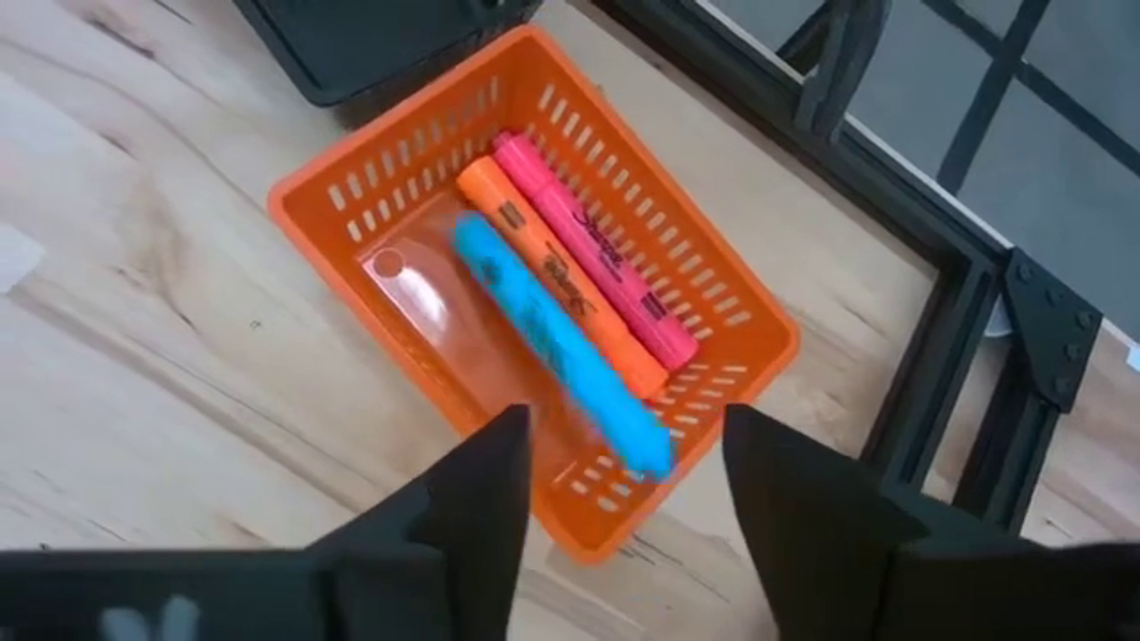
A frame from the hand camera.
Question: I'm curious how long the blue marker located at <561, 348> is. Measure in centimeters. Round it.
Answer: 12

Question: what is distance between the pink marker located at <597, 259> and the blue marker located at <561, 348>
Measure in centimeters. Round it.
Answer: 5

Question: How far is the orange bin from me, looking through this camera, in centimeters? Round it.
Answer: 19

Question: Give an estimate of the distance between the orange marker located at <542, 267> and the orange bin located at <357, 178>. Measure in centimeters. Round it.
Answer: 8

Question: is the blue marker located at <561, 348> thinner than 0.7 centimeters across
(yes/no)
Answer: no

